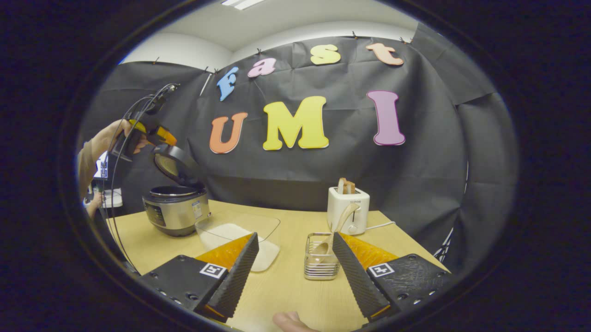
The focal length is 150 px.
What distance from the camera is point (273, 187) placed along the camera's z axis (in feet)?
2.618

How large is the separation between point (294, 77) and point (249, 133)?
48.2 centimetres

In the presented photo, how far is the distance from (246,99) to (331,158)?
0.699 metres

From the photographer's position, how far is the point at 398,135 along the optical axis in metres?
0.528

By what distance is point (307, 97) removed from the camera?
683 mm

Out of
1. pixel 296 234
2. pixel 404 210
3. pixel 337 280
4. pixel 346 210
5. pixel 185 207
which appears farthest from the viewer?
pixel 404 210

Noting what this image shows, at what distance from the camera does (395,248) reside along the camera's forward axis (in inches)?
13.19

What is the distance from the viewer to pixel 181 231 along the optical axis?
1.234 feet

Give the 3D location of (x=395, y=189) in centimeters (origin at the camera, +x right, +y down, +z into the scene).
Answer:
(49.0, 5.0, 60.1)

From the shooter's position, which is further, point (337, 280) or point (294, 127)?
point (294, 127)

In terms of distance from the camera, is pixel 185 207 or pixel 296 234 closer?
pixel 185 207

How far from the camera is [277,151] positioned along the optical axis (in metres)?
0.769

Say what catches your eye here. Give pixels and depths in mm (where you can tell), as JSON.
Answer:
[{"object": "steel rice cooker", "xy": [176, 209], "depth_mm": 362}, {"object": "wire chopstick holder", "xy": [318, 263]}, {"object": "white toaster", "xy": [337, 206], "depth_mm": 476}]

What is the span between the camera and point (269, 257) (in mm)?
318

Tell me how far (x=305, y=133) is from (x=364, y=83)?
44.4 centimetres

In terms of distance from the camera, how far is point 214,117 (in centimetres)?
92.3

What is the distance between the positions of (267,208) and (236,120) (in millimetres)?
649

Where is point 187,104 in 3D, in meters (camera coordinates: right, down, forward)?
(-0.911, -0.738, 0.915)
